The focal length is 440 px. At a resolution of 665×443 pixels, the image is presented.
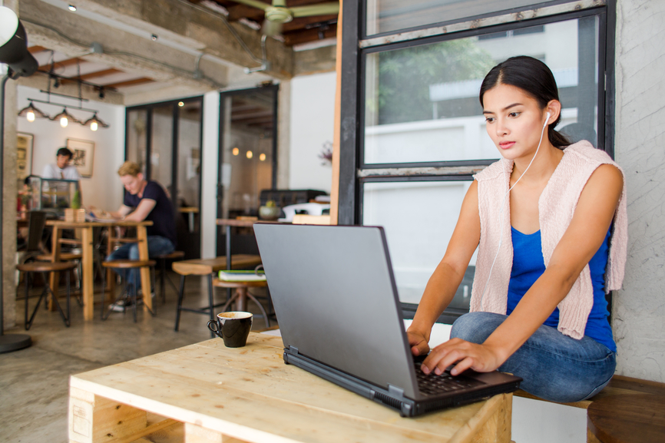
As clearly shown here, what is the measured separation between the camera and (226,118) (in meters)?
7.65

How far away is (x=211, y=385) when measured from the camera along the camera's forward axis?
85 cm

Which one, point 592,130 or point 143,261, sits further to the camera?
point 143,261

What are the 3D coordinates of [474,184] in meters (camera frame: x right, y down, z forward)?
(0.45, -0.12, 1.41)

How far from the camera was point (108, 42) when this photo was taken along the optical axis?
5906 mm

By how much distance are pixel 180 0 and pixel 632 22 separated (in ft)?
16.7

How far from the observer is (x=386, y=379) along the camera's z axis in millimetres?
733

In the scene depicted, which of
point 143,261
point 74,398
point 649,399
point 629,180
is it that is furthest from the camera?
point 143,261

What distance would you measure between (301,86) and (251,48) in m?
0.94

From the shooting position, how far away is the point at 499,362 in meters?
0.87

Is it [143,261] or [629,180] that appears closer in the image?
[629,180]

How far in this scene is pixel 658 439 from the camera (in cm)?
84

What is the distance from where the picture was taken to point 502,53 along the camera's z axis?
1829 millimetres

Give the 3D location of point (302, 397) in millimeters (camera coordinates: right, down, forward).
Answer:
(-53, 314, 791)

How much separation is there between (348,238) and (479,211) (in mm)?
799

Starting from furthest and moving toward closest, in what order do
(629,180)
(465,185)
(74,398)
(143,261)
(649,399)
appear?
1. (143,261)
2. (465,185)
3. (629,180)
4. (649,399)
5. (74,398)

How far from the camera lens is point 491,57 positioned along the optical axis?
1850mm

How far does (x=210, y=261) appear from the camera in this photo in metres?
3.79

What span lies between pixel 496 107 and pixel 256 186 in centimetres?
652

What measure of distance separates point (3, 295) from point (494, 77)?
409 centimetres

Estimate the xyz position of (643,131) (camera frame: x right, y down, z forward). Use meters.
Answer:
(1.05, -0.30, 1.49)

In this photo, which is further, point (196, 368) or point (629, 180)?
point (629, 180)

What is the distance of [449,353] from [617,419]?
0.44 metres
